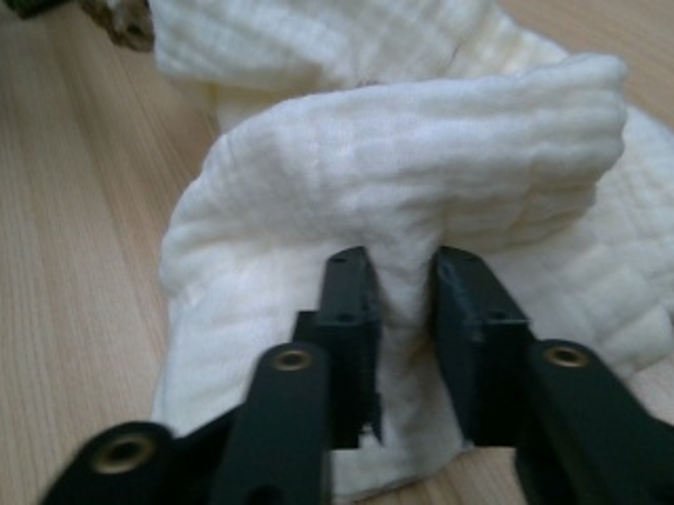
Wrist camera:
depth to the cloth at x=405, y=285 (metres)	0.09
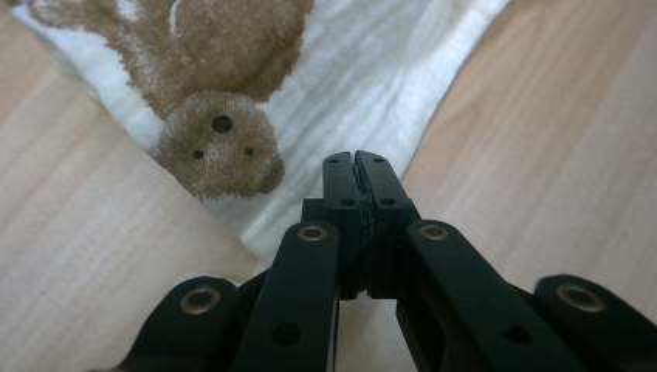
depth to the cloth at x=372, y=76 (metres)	0.11
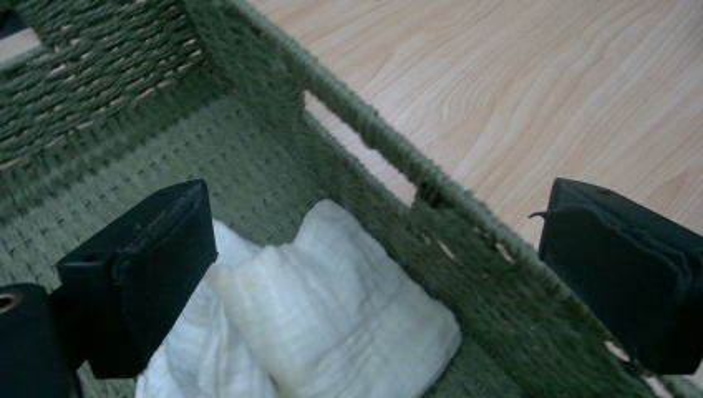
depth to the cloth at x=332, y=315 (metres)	0.18
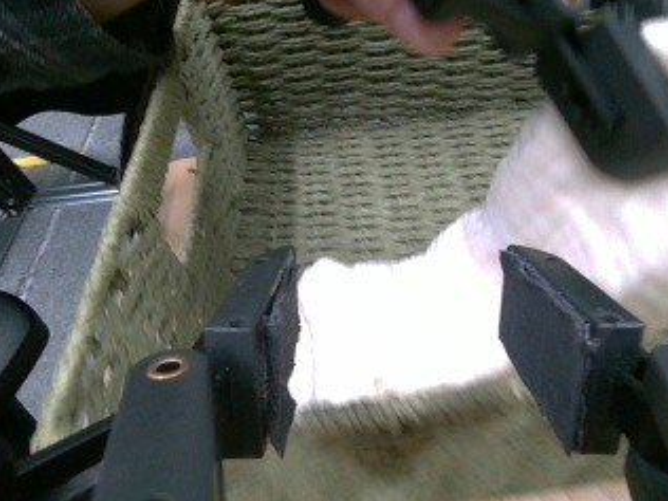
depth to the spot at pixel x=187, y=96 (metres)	0.24
